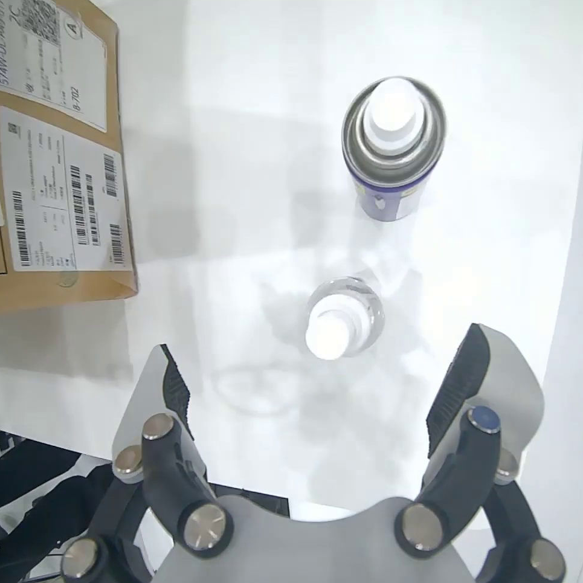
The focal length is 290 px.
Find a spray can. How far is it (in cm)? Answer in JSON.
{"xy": [394, 125], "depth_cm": 10.6}
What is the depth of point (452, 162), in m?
0.200
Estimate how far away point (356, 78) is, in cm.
20.2
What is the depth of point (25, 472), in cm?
79.7
